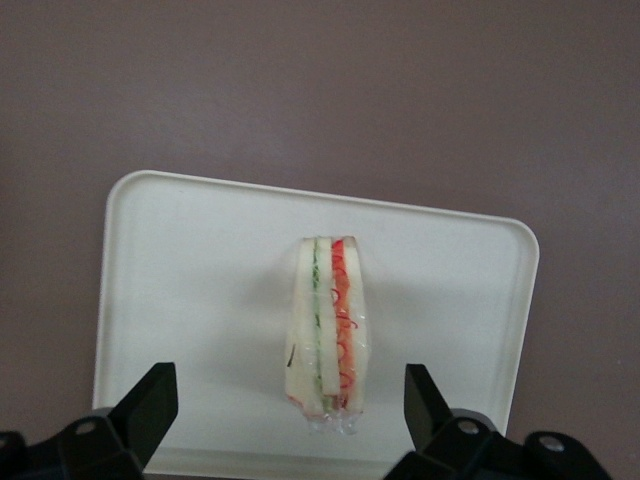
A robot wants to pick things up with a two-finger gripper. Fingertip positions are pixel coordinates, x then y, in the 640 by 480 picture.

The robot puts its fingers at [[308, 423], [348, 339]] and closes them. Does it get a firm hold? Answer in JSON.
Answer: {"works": false, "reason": "slips"}

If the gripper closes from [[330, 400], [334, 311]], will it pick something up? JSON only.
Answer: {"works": false, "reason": "finger_hits_object"}

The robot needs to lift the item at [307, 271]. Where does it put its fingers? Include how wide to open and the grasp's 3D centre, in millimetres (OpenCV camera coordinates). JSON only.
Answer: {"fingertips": [[285, 357], [377, 356]], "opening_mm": 68, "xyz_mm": [7, 82, 286]}

